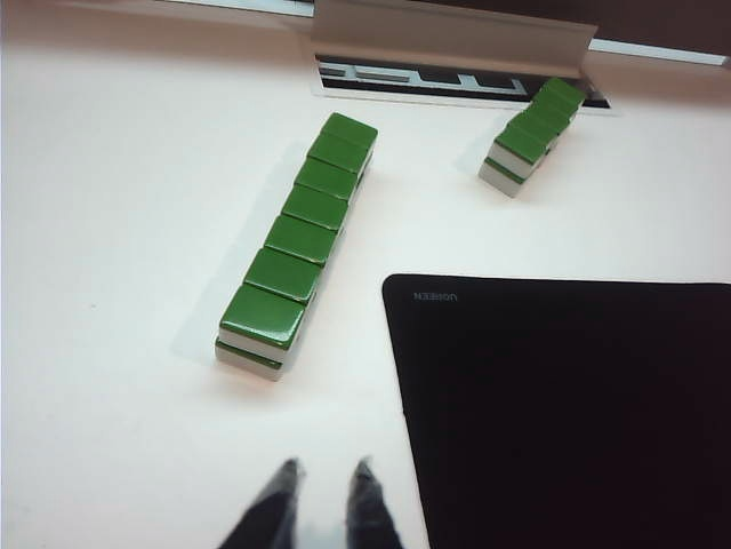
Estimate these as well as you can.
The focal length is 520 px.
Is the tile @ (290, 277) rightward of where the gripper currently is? No.
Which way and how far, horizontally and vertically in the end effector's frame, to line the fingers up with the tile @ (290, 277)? 5 centimeters left; 8 centimeters down.
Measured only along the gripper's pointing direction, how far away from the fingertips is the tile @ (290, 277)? 23 centimeters.
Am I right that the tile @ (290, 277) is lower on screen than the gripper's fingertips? No.
